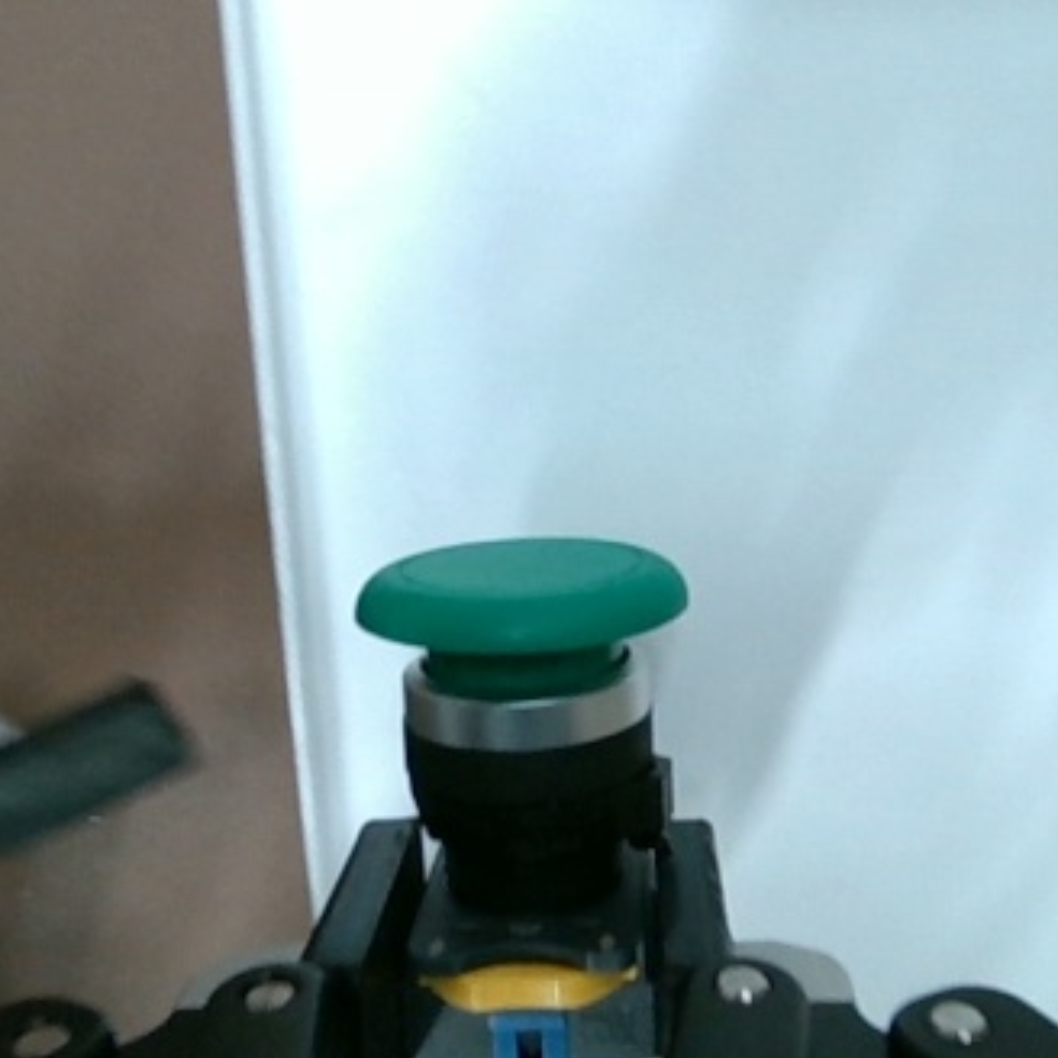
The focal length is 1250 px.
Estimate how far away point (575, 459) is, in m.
0.272
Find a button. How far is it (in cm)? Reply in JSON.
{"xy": [524, 620], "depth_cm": 14.3}
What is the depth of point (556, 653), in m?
0.148
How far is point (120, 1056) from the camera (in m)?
0.114
